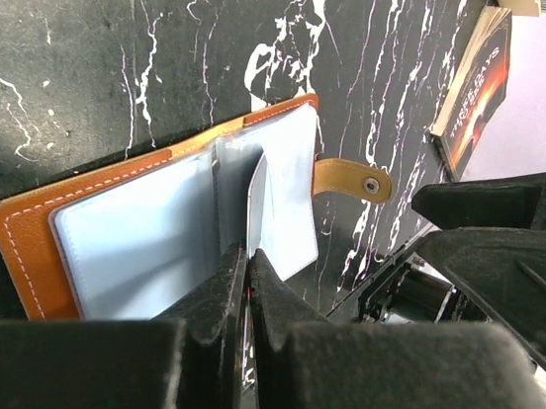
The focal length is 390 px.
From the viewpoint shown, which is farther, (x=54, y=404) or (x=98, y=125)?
(x=98, y=125)

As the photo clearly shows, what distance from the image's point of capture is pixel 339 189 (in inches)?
9.18

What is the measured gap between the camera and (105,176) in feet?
0.38

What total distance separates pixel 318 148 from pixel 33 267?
0.16 m

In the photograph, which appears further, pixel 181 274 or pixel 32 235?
pixel 181 274

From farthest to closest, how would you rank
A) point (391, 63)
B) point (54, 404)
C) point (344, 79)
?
point (391, 63) > point (344, 79) > point (54, 404)

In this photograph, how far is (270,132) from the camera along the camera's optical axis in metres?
0.17

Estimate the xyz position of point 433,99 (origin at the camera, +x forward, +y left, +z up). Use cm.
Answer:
(38.2, -15.5, 10.2)

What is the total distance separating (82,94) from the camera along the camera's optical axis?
0.11m

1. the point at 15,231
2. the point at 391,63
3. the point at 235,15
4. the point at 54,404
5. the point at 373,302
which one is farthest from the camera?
the point at 373,302

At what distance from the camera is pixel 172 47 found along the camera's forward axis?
12.6 centimetres

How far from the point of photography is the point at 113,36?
0.358 feet

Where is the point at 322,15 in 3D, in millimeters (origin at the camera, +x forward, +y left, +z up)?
(189, -24, 92)

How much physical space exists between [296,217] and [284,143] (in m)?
0.04

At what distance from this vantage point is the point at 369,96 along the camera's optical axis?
26.2cm

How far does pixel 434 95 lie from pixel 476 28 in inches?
4.05

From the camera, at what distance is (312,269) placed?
28.1cm

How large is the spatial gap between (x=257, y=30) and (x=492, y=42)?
0.38m

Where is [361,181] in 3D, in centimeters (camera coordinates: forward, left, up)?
(22.6, -5.1, 1.3)

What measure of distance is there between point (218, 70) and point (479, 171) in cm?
63.3

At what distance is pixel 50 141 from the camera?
104mm

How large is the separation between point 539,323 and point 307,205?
116mm

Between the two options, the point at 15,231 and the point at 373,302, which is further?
the point at 373,302
